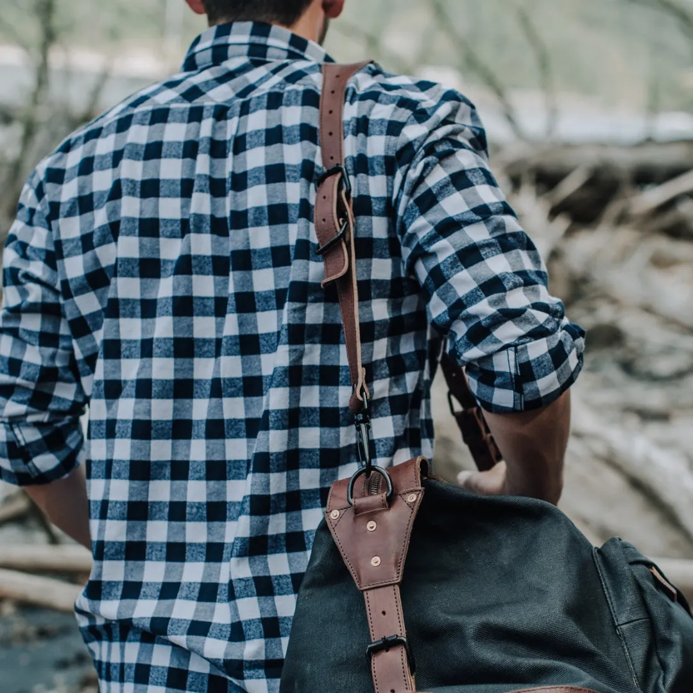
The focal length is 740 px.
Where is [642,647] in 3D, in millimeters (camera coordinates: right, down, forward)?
(350, 356, 878)

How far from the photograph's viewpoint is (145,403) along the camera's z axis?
109 centimetres

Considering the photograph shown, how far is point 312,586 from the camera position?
931mm

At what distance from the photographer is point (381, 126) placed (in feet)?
3.38

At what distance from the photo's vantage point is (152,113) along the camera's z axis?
1.13m

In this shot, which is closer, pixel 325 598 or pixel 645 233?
pixel 325 598

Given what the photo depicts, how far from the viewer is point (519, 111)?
9656 millimetres

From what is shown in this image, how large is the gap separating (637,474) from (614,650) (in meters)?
2.11

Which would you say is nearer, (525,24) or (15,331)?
(15,331)

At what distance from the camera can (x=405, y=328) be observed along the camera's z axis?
1094mm

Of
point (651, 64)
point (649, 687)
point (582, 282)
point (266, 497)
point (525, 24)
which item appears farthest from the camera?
point (651, 64)

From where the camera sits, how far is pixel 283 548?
104cm

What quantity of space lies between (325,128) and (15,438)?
714 mm

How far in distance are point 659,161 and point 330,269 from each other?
22.6 ft

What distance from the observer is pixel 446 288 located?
3.25 ft

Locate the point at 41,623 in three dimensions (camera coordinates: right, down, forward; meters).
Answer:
(-1.31, 1.19, 3.19)

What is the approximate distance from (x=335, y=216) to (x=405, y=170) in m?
0.11

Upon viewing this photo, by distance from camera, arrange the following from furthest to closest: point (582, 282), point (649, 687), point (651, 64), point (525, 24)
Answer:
point (651, 64) → point (525, 24) → point (582, 282) → point (649, 687)

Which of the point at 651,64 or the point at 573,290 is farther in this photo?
the point at 651,64

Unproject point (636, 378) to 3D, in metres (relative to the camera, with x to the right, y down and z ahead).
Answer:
(1.93, 0.21, 4.96)

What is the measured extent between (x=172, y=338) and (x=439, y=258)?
40 centimetres

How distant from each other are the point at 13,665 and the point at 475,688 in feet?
8.79

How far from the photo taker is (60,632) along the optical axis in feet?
10.3
